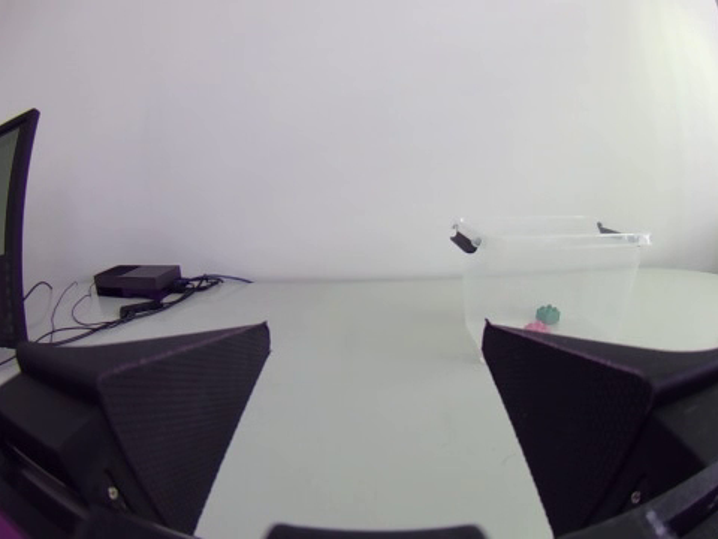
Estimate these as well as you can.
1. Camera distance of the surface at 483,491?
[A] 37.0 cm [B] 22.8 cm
[B] 22.8 cm
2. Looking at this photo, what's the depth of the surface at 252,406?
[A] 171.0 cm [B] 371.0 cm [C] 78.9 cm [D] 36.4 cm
[D] 36.4 cm
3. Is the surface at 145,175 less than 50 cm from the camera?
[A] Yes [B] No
[B] No
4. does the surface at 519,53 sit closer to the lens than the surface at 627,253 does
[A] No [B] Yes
[A] No
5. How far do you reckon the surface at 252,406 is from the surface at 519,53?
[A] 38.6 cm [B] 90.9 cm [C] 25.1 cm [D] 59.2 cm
[B] 90.9 cm
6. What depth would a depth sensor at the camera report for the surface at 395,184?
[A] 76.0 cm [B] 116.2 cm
[A] 76.0 cm
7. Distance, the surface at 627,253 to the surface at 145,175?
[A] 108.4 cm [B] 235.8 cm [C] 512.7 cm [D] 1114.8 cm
[A] 108.4 cm
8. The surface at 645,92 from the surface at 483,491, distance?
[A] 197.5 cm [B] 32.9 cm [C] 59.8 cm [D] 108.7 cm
[D] 108.7 cm
